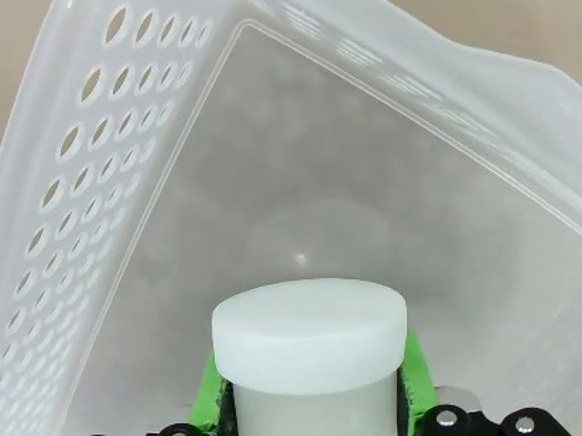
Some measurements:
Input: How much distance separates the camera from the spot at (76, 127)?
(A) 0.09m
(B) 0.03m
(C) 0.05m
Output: A
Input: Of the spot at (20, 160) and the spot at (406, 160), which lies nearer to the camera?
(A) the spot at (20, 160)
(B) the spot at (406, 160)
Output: A
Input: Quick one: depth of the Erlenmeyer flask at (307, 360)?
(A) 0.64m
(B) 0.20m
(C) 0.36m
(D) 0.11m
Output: D
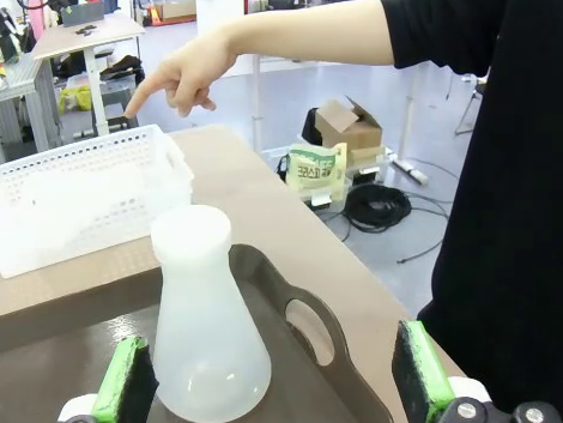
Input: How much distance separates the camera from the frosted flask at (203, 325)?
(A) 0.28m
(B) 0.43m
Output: A
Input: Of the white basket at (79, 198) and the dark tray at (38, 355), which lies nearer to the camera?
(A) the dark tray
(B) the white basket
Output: A
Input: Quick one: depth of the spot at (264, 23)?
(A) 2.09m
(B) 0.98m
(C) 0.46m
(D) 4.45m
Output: C
